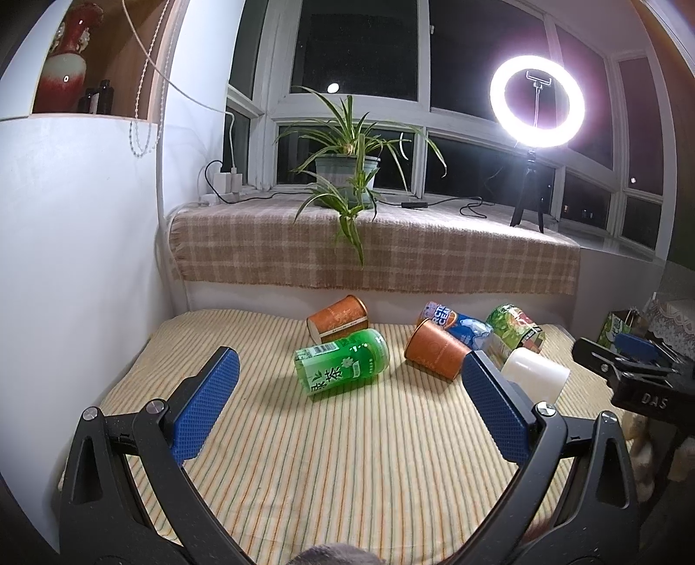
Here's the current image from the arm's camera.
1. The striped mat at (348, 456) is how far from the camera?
about 235 mm
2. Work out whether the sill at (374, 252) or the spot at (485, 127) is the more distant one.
the spot at (485, 127)
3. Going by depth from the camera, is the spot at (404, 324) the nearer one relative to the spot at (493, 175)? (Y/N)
Y
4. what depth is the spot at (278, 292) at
about 499 mm
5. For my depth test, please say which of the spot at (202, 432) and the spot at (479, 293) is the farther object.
the spot at (479, 293)
